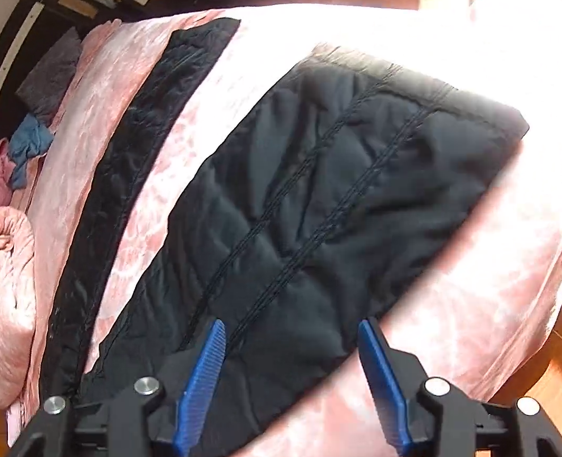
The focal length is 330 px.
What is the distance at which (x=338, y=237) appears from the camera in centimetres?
17.9

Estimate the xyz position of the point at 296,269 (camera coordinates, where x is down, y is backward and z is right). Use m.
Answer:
(0.024, -0.190, 0.009)

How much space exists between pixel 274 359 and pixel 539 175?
0.625ft

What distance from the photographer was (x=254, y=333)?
0.196 meters

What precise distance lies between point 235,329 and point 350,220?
0.103 metres

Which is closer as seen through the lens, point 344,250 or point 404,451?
point 404,451

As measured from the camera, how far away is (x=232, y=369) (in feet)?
0.663

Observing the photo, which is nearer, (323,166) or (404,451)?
(404,451)

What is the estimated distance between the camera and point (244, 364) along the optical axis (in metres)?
0.196

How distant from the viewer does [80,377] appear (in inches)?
16.15

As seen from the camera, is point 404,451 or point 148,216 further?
point 148,216

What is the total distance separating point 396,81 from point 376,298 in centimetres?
14.1

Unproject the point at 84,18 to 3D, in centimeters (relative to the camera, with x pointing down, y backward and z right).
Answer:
(-118.8, -126.7, -110.2)

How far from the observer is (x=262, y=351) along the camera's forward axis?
19.0 cm

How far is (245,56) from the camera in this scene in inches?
13.35

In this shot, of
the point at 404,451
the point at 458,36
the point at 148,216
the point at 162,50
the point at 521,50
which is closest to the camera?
the point at 404,451

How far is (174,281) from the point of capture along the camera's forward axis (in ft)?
0.887

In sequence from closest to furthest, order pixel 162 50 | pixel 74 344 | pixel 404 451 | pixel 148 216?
pixel 404 451
pixel 148 216
pixel 74 344
pixel 162 50

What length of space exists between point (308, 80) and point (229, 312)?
18.7 centimetres

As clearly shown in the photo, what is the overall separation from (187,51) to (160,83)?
0.063 m

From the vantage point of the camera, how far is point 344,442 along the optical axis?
0.162 metres

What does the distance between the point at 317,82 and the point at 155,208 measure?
23.1cm

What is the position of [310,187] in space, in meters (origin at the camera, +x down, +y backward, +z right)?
(-0.026, -0.201, 0.018)
